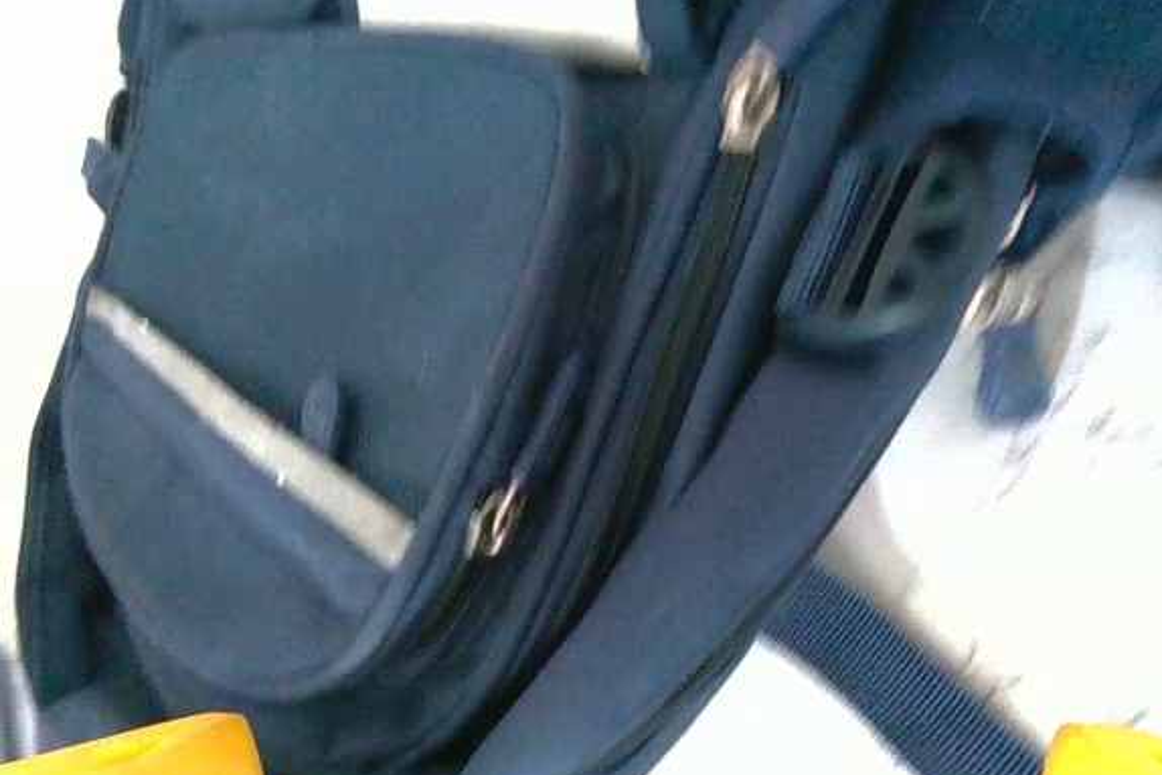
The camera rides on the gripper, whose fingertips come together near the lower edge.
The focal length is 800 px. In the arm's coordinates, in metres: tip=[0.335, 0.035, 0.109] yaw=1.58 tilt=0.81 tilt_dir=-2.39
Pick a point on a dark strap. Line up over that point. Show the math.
Dark strap: pixel (982, 771)
Where the gripper would land: (911, 670)
Gap right in the picture: about 0.014 m
Gap up in the picture: about -0.019 m
Picture right, in the arm's axes = (cos(yaw), sin(yaw)) = (cos(1.58), sin(1.58)) = (-0.009, 1.000)
Picture up, in the arm's axes = (-sin(yaw), cos(yaw)) = (-1.000, -0.009)
Move = gap right * picture right + gap up * picture up = 0.014 * (-0.009, 1.000) + (-0.019) * (-1.000, -0.009) = (0.019, 0.014) m
New position = tip + move = (0.335, 0.035) + (0.019, 0.014) = (0.354, 0.049) m
Distance to move = sqrt(0.019^2 + 0.014^2) = 0.024 m
Lined up already (within 0.02 m)? 0.024 >= 0.02, so no
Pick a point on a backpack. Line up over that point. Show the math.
Backpack: pixel (488, 365)
Where the gripper would land: (911, 670)
Gap right in the picture: about -0.056 m
Gap up in the picture: about 0.061 m
Picture right, in the arm's axes = (cos(yaw), sin(yaw)) = (cos(1.58), sin(1.58)) = (-0.009, 1.000)
Picture up, in the arm's axes = (-sin(yaw), cos(yaw)) = (-1.000, -0.009)
Move = gap right * picture right + gap up * picture up = -0.056 * (-0.009, 1.000) + 0.061 * (-1.000, -0.009) = (-0.060, -0.057) m
New position = tip + move = (0.335, 0.035) + (-0.060, -0.057) = (0.275, -0.022) m
Distance to move = sqrt((-0.060)^2 + (-0.057)^2) = 0.083 m
Lined up already (within 0.02 m)? 0.083 >= 0.02, so no
